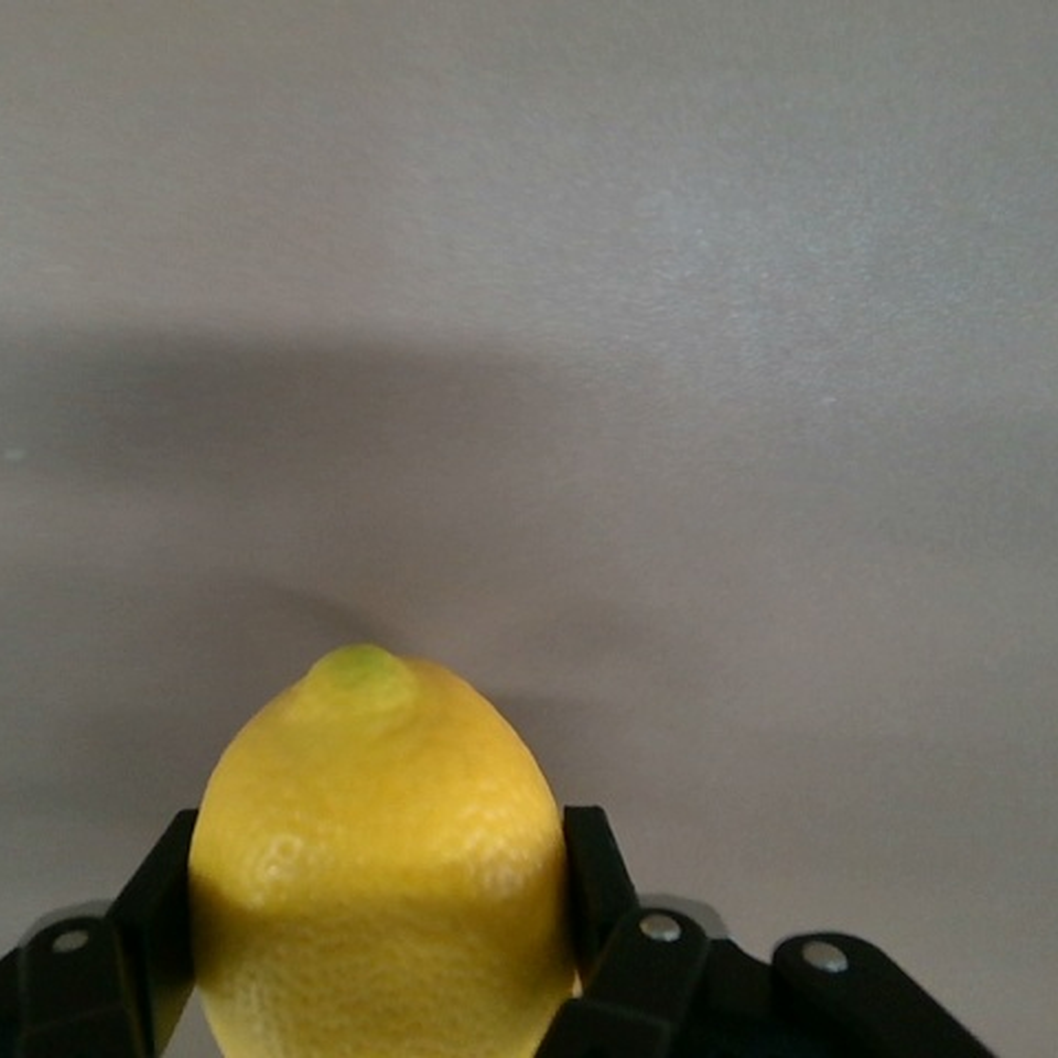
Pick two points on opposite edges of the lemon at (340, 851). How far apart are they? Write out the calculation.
Actual size: about 5.8 cm
Endpoints: (190, 851), (563, 851)
Size in pixels = 563 - 190 = 373 px
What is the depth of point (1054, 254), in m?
0.175
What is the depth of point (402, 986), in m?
0.117
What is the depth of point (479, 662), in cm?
19.9
